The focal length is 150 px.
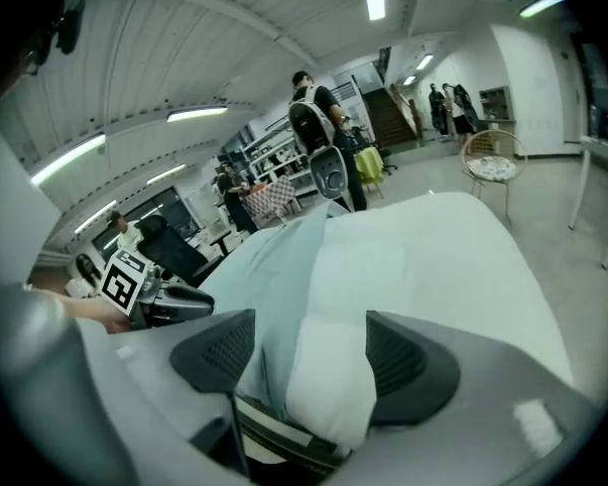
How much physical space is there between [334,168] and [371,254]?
130.3 cm

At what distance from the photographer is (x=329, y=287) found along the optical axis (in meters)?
0.20

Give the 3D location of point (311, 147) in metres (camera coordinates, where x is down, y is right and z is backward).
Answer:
(-0.885, 0.061, -1.269)

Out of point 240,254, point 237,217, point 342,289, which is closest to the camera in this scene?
point 342,289

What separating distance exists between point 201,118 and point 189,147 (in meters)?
1.43

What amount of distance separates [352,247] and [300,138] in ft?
4.54

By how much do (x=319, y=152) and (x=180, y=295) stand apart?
4.624 ft

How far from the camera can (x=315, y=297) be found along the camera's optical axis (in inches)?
7.61

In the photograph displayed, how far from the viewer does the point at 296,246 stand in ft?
0.90

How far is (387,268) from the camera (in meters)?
0.18

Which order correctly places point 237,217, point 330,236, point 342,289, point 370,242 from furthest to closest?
point 237,217 > point 330,236 > point 370,242 > point 342,289

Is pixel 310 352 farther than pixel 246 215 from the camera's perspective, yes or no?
No

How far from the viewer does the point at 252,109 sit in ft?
10.19

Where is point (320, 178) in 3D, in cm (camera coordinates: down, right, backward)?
(-60.2, 15.0, -135.5)

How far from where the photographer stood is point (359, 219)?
0.923ft

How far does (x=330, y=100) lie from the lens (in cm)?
100.7

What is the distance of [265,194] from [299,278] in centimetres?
245.3

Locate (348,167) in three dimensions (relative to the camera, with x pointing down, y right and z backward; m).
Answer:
(-0.699, 0.411, -1.292)

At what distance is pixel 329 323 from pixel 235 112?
4666 mm

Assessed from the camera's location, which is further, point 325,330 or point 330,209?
point 330,209

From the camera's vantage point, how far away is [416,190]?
5.767 ft

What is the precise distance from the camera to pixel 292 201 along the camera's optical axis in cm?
295.7

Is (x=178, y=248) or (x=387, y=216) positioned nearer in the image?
(x=387, y=216)
